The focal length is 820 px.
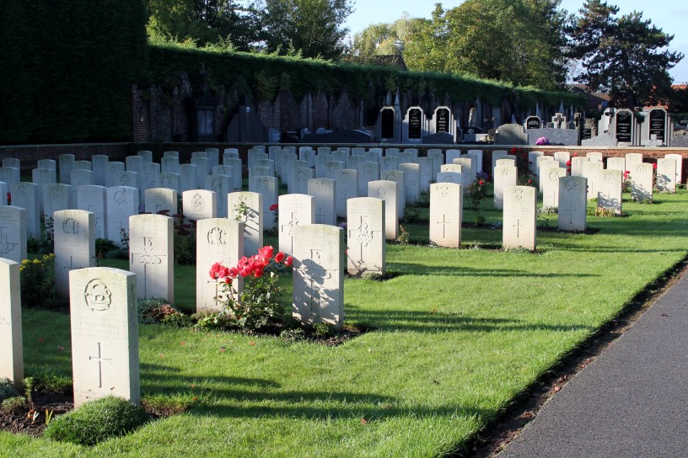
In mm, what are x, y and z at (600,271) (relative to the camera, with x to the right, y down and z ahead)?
(3190, 529, 10169)

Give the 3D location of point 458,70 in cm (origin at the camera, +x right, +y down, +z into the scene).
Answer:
(835, -1162, 5987)

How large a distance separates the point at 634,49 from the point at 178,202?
68948 millimetres

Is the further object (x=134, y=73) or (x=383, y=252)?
(x=134, y=73)

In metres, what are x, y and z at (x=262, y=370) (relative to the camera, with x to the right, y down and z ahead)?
(-0.61, 1.07, 6.17)

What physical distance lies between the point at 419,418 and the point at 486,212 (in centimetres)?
1155

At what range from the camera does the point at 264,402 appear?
5385 millimetres

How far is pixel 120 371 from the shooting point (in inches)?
206

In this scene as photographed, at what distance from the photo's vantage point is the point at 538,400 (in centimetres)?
558

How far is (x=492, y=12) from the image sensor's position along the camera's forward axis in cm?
6280

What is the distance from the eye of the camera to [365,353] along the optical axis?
21.7ft

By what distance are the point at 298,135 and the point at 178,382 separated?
88.7 feet

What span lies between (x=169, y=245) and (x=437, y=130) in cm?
2665

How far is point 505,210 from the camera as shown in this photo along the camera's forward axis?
1203 centimetres

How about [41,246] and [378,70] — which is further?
[378,70]

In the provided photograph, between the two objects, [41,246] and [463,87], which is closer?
[41,246]

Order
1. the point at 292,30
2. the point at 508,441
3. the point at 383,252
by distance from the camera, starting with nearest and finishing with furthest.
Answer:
1. the point at 508,441
2. the point at 383,252
3. the point at 292,30

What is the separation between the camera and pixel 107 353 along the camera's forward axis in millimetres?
5256

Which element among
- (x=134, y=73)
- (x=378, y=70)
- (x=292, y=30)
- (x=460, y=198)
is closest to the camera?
(x=460, y=198)

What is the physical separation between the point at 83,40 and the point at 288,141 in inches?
332

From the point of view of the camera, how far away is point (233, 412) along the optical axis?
205 inches

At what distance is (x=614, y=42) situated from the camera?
245 ft

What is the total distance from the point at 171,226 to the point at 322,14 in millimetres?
49401
